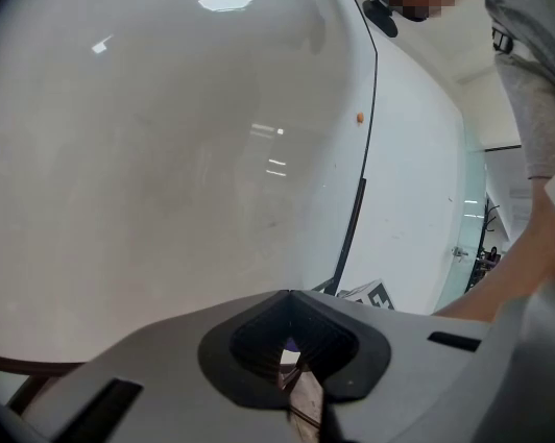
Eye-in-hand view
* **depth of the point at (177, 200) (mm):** 124
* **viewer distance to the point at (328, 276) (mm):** 421
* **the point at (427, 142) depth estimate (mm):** 750
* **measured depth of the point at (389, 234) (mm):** 783
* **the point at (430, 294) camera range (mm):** 982
